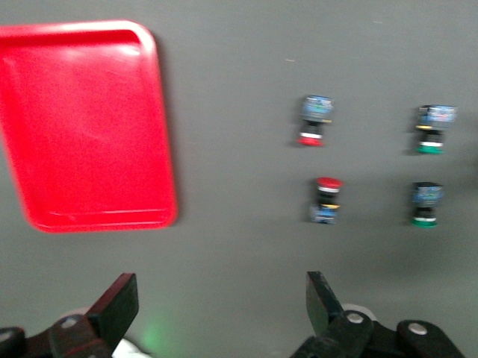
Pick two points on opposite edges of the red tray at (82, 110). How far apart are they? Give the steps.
Real size ≈ 33.5 cm
Edge pixels: (80, 23), (92, 230)
Size in the image = √((92 − 80)² + (230 − 23)²) = 207 px
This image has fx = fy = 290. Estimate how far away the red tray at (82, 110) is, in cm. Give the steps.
Distance from the camera = focal length × real size / size in the image = 290 × 33.5 / 207 = 46.9 cm
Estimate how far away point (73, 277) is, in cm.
57.3
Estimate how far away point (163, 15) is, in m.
0.437
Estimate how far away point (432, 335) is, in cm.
9.3
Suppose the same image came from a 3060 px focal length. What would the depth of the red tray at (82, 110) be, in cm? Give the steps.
Distance from the camera = focal length × real size / size in the image = 3060 × 33.5 / 207 = 495.2 cm
